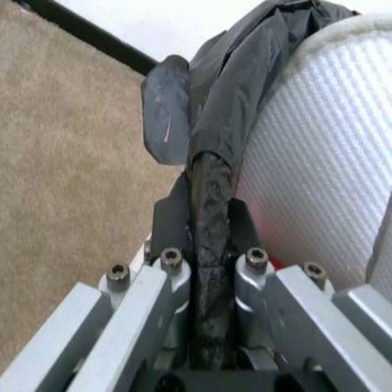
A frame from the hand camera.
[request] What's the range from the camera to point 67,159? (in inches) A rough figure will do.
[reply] 22 inches
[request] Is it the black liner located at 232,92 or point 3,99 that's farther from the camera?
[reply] point 3,99
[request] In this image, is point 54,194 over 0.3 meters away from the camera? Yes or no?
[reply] yes
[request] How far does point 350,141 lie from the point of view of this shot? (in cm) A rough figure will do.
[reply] 14 centimeters
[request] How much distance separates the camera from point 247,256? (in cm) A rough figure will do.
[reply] 9 centimeters
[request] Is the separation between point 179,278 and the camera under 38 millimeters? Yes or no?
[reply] no
